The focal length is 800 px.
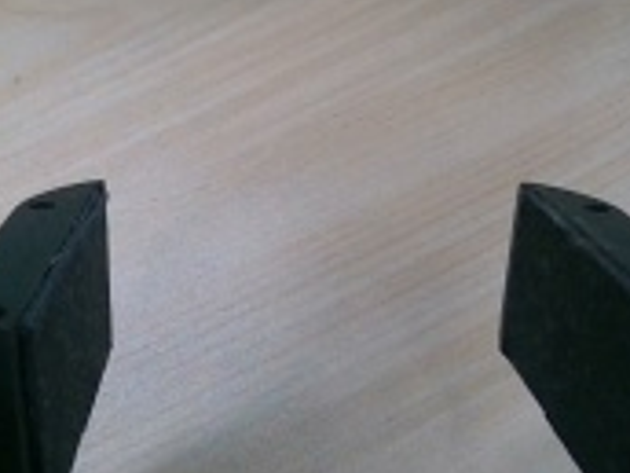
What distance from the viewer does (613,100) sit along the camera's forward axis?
0.18 m

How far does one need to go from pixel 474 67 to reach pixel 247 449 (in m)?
0.10

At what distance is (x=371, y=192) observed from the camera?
0.520 ft

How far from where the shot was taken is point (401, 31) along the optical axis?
183 mm

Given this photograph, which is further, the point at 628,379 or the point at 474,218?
the point at 474,218

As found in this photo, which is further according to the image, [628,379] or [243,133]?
[243,133]

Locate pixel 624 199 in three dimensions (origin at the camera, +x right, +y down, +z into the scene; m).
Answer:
(0.062, -0.007, 0.164)

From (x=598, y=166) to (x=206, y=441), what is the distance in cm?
9.8

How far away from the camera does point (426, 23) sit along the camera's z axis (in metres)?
0.18

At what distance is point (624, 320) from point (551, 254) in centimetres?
1.6

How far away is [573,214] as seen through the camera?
0.319ft

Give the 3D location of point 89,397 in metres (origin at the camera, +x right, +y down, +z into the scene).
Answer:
(-0.028, 0.020, 0.096)

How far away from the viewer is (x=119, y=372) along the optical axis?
0.439 ft

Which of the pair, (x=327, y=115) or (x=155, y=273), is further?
(x=327, y=115)

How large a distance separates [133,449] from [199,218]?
0.05 m

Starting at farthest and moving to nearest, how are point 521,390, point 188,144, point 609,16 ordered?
point 609,16 > point 188,144 > point 521,390

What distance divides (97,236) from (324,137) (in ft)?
0.24

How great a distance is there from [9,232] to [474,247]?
0.09 m

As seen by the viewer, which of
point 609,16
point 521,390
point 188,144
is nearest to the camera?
point 521,390

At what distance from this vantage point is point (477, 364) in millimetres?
141

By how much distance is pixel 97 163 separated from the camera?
156 millimetres

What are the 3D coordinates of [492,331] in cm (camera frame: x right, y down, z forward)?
(3.2, 1.7, 14.5)

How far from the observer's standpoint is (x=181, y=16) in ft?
0.59
